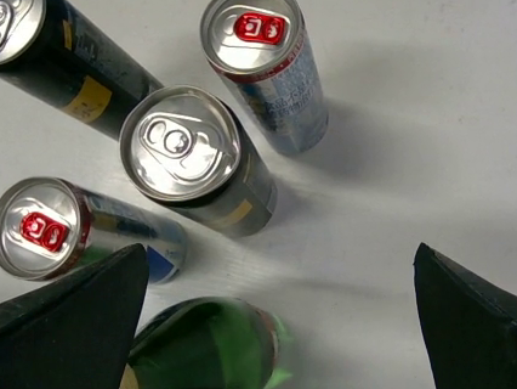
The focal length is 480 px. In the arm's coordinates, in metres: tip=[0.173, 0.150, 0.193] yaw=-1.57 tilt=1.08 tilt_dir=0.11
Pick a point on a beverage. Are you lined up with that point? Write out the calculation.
Beverage: pixel (51, 226)
Where the gripper would land if lowered straight down: (342, 280)
Error right in the image ≈ -0.128 m
Error up in the image ≈ 0.021 m
Image right, in the arm's axes = (cos(yaw), sin(yaw)) = (cos(-1.57), sin(-1.57)) = (0.001, -1.000)
Image up, in the arm's axes = (-sin(yaw), cos(yaw)) = (1.000, 0.001)
Move = error right · image right + error up · image up = -0.128 · (0.001, -1.000) + 0.021 · (1.000, 0.001) = (0.021, 0.128) m
Target = tip + move = (0.173, 0.150) + (0.021, 0.128) = (0.194, 0.278) m
Length of the move = √(0.021² + 0.128²) = 0.130 m
Lined up (within 0.02 m)? 0.130 ≥ 0.02, so no
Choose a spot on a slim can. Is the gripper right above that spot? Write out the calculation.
Slim can: pixel (20, 29)
Where the gripper would land if lowered straight down: (342, 280)
Error right in the image ≈ -0.147 m
Error up in the image ≈ 0.120 m
Image right, in the arm's axes = (cos(yaw), sin(yaw)) = (cos(-1.57), sin(-1.57)) = (0.001, -1.000)
Image up, in the arm's axes = (-sin(yaw), cos(yaw)) = (1.000, 0.001)
Move = error right · image right + error up · image up = -0.147 · (0.001, -1.000) + 0.120 · (1.000, 0.001) = (0.120, 0.147) m
Target = tip + move = (0.173, 0.150) + (0.120, 0.147) = (0.293, 0.297) m
Length of the move = √(0.120² + 0.147²) = 0.190 m
Lined up (within 0.02 m)? 0.190 ≥ 0.02, so no
